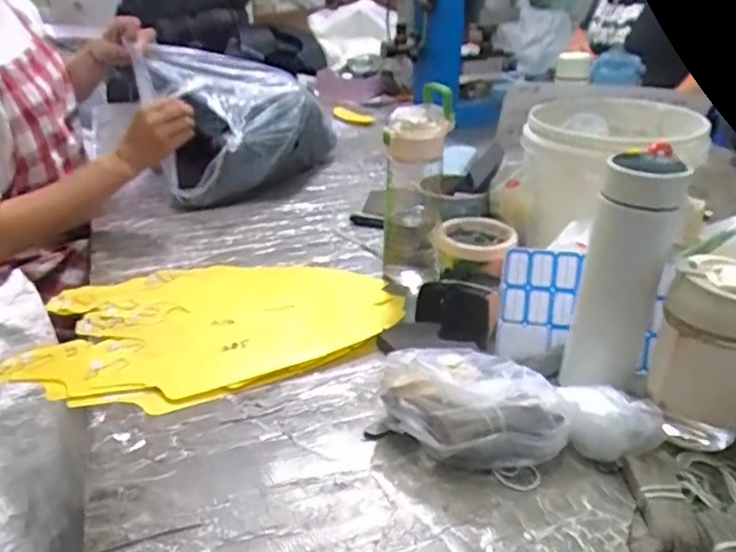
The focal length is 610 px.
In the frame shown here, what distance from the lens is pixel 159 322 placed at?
678 millimetres

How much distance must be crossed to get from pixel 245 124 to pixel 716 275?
704mm

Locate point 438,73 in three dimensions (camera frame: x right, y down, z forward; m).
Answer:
(0.161, -0.464, 1.393)

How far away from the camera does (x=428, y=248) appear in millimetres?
793

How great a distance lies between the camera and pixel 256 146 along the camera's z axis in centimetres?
99.0

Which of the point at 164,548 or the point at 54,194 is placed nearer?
the point at 164,548

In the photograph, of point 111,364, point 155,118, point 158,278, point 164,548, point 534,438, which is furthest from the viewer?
point 155,118

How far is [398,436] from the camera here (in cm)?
53.3

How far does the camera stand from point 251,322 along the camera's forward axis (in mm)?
680

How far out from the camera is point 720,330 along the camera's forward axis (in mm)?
465

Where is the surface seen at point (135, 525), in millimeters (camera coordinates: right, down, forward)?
(-171, 183, 447)

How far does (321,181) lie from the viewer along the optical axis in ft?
3.682

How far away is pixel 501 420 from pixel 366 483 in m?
0.121

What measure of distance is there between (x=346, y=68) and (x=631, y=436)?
1305 millimetres

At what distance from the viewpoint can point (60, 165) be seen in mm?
916

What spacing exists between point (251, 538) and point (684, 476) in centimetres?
33.6

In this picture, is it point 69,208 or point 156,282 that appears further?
point 69,208

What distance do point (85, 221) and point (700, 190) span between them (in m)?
0.937

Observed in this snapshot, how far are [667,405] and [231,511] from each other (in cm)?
35.8

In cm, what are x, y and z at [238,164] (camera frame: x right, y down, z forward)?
(-21.0, -18.1, 98.0)

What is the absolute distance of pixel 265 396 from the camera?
1.902 feet

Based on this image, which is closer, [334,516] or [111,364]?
[334,516]

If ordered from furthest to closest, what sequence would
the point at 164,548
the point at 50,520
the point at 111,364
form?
the point at 50,520, the point at 111,364, the point at 164,548
